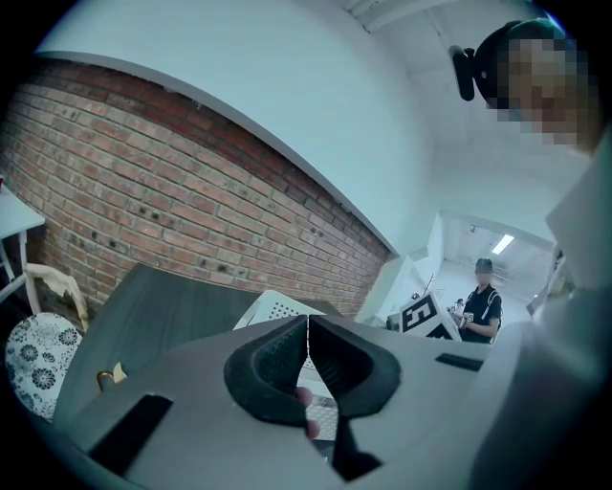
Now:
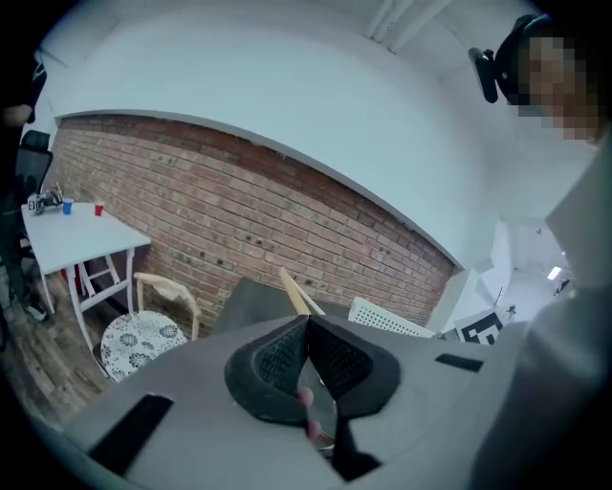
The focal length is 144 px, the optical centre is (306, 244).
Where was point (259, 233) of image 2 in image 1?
[155, 203]
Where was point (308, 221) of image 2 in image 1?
[220, 189]
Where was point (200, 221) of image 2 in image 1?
[91, 190]
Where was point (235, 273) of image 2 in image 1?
[130, 258]
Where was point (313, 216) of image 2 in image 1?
[226, 183]
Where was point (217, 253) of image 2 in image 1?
[109, 232]
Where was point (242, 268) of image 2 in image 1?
[137, 251]
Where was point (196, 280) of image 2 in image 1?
[92, 269]
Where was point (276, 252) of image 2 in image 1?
[177, 229]
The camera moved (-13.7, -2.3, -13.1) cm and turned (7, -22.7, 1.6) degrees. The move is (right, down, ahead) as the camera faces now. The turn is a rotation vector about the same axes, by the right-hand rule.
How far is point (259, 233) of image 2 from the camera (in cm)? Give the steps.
In image 1: (155, 203)
Lens distortion: too large to triangulate
Estimated depth ≈ 73.2 cm
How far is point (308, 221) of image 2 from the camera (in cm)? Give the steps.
In image 1: (220, 189)
Lens distortion: too large to triangulate
Estimated depth ≈ 77.3 cm
